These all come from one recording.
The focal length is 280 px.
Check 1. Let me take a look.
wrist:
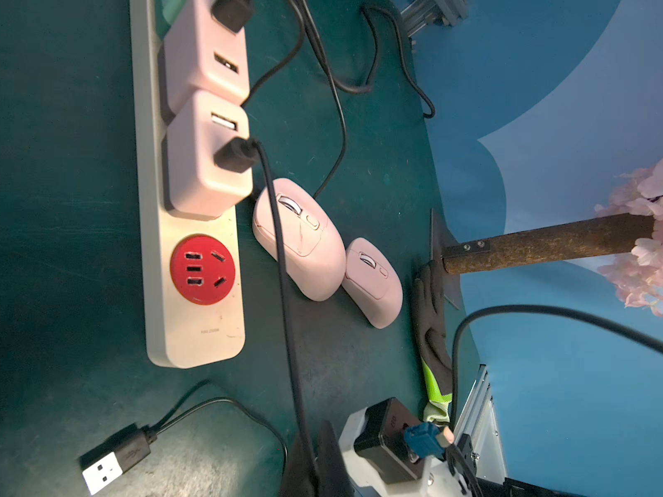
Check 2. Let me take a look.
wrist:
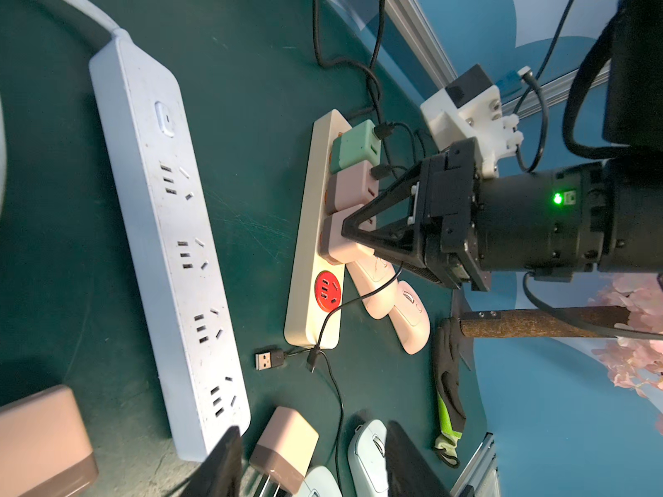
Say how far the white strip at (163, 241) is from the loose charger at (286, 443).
15.7 cm.
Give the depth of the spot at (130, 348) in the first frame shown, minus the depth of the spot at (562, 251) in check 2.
-2.1 cm.
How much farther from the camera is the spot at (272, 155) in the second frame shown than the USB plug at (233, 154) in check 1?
15.9 cm.
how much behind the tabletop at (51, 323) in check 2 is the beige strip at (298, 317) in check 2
11.0 cm.
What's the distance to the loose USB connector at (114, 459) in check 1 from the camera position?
12.1 cm.
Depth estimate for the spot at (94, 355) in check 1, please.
12.5 cm.
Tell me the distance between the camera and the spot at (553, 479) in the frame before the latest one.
62.1 cm.
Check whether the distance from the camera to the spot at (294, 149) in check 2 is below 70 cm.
Yes.
